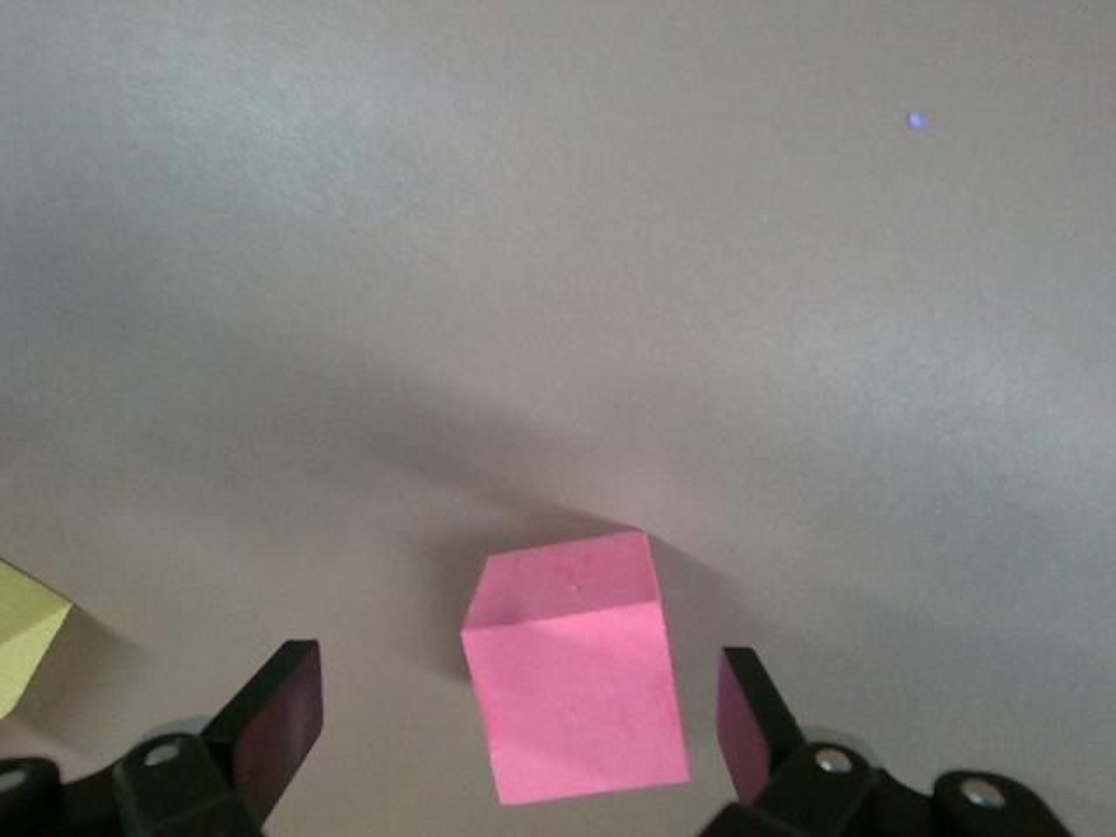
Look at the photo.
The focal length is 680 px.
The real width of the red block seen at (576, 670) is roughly 5.9cm.
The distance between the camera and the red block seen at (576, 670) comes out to 19.8cm.
